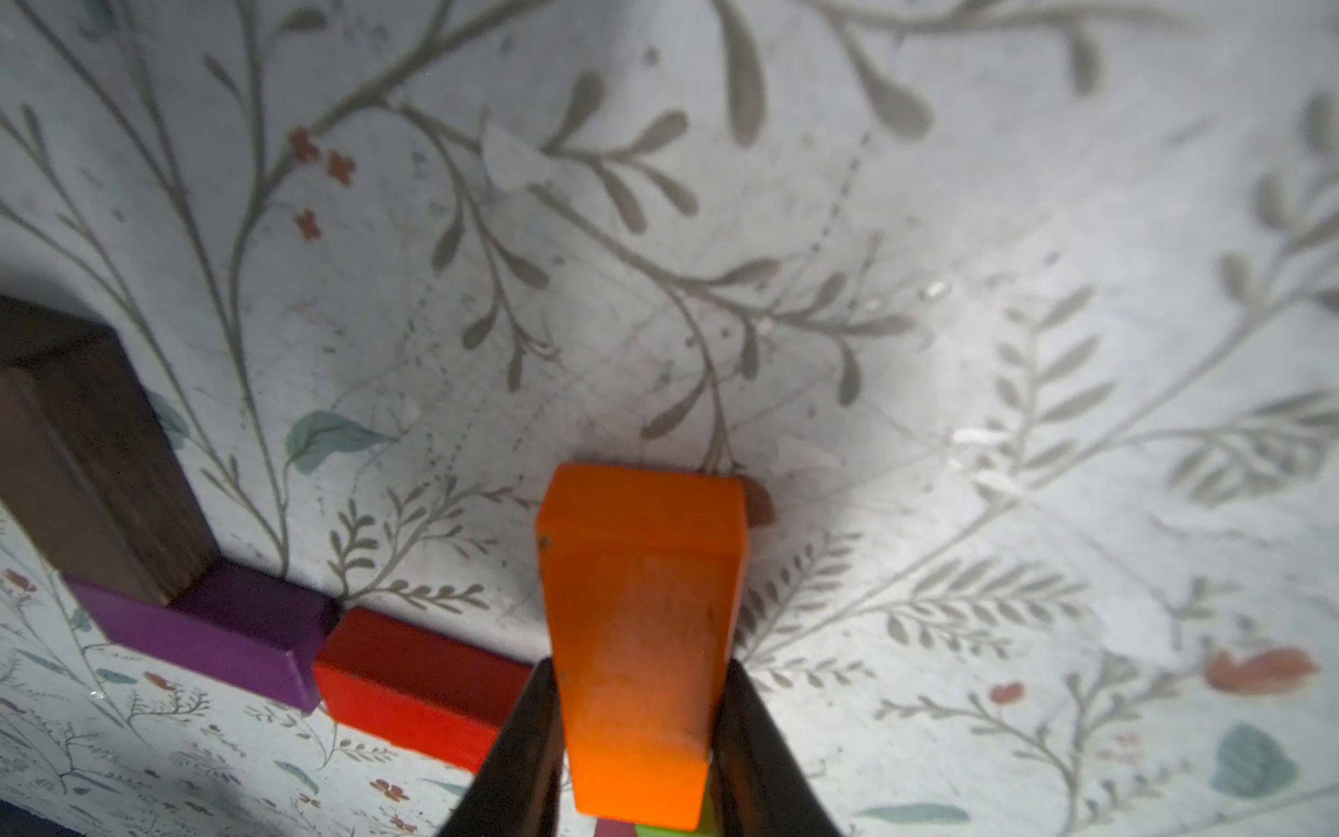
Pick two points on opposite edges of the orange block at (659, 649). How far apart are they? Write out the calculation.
Real span ≈ 2.9 cm
Endpoints: (551, 639), (728, 656)
Span in the image = √((728 − 551)² + (656 − 639)²) = 178 px
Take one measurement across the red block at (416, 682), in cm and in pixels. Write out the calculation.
Real span ≈ 3.0 cm
Endpoints: (395, 744), (433, 634)
Span in the image = √((433 − 395)² + (744 − 634)²) = 116 px
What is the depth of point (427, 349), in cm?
7.2
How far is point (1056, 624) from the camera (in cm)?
7.4
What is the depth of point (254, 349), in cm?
8.0
